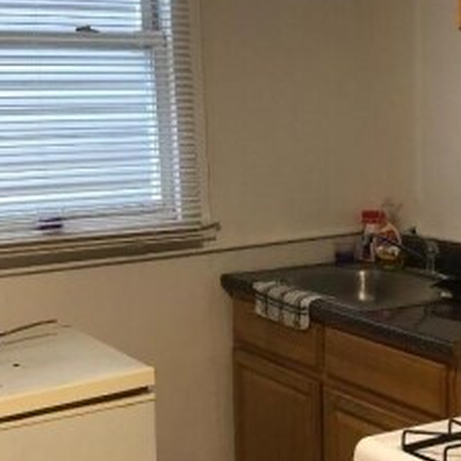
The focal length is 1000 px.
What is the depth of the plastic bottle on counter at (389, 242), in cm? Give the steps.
Opposite edges: (386, 211), (386, 266)
Real size ≈ 18.6 cm
Size in pixels = 266 - 211 = 55 px
Depth = focal length * real size / size in pixels = 1000 * 18.6 / 55 = 338.2 cm
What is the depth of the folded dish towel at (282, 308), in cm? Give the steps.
Opposite edges: (252, 284), (314, 303)
Real size ≈ 18.9 cm
Size in pixels = sqrt((314 - 252)^2 + (303 - 284)^2) = 65 px
Depth = focal length * real size / size in pixels = 1000 * 18.9 / 65 = 290.8 cm
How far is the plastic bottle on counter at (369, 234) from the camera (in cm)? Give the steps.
Opposite edges: (372, 209), (371, 259)
Real size ≈ 17.4 cm
Size in pixels = sqrt((372 - 371)^2 + (259 - 209)^2) = 50 px
Depth = focal length * real size / size in pixels = 1000 * 17.4 / 50 = 348.0 cm
